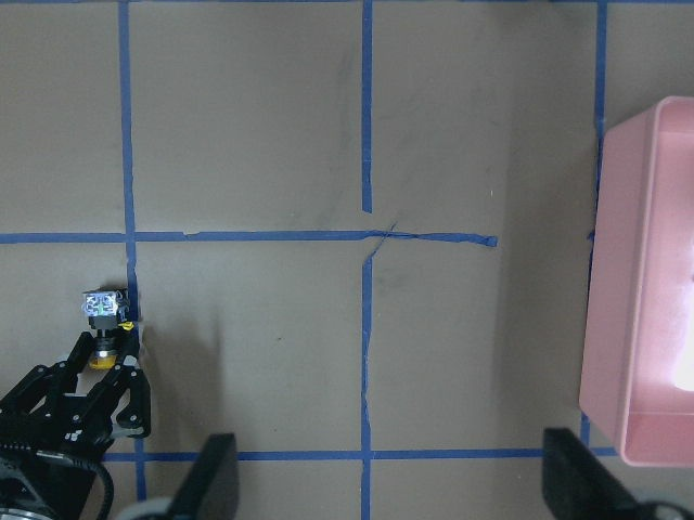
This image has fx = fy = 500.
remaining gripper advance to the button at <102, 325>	330 millimeters
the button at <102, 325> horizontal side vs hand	left
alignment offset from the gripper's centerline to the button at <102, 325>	258 millimeters to the left; 40 millimeters down
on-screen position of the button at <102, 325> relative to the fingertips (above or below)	above
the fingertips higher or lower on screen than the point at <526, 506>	higher
